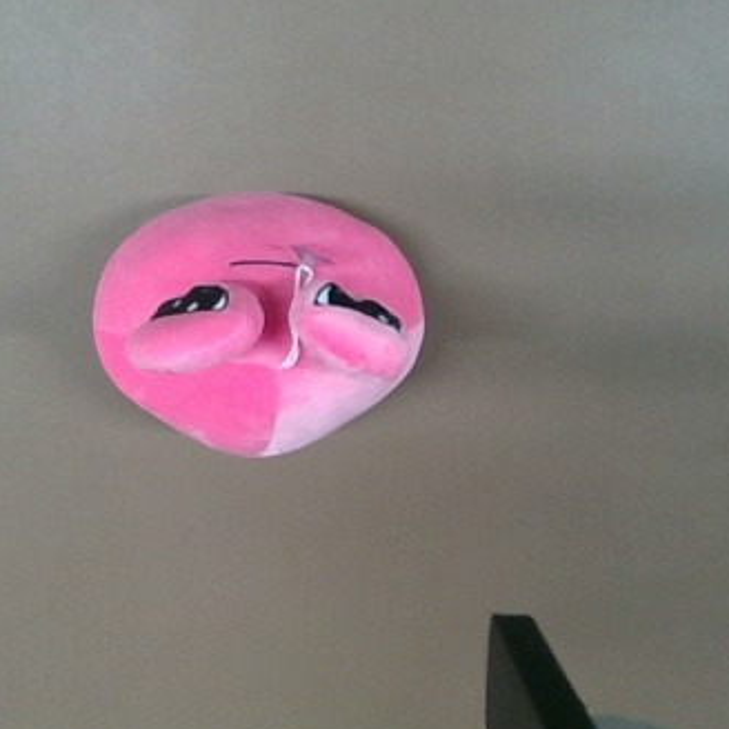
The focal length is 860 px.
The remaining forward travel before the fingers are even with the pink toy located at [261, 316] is 25 cm.
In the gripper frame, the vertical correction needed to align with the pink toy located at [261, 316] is 5 cm up.
